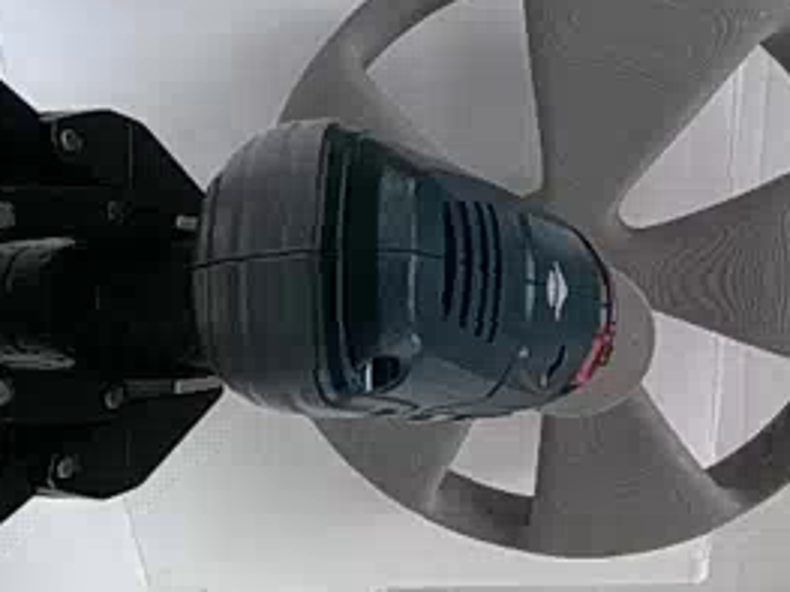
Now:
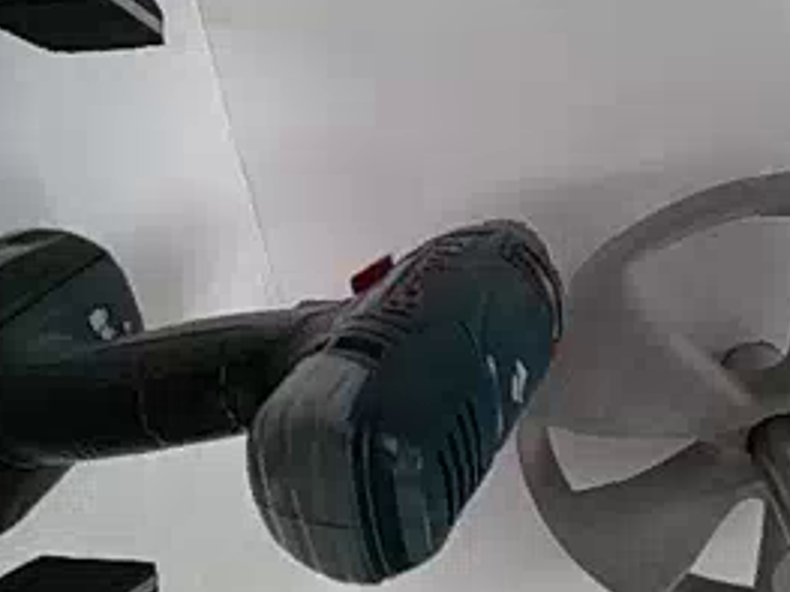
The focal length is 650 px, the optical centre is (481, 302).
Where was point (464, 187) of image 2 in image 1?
[215, 19]
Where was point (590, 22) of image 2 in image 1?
out of view
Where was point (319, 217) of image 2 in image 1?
[62, 56]
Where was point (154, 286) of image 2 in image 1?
out of view
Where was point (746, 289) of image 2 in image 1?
[525, 140]
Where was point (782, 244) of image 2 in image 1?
hidden
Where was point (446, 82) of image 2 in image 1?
out of view
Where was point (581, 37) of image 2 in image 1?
out of view
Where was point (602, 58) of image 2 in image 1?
out of view
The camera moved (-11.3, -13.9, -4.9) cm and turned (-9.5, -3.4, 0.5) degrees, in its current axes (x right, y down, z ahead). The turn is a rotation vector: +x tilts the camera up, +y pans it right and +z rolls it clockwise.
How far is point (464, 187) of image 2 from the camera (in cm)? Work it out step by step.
In image 1: (215, 19)
Lens distortion: small
Without the rotation = (215, 19) rotated by (9.5, 3.4, -0.5) degrees = (234, -109)
Parallax in y = -109 - 187 = -296 px
Pixels from centre = -109 - 302 = -411 px
Depth = (focal length * move down - pixels from centre * move ahead) / parallax = (650 * (-13.9) - (-411) * (-4.9)) / (-296) = (-9035 - 2013.9) / (-296) = -11048.9 / (-296) = 37.3 cm
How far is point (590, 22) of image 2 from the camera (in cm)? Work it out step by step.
In image 1: out of view, so can't triangulate
Depth ~ 32.4 cm
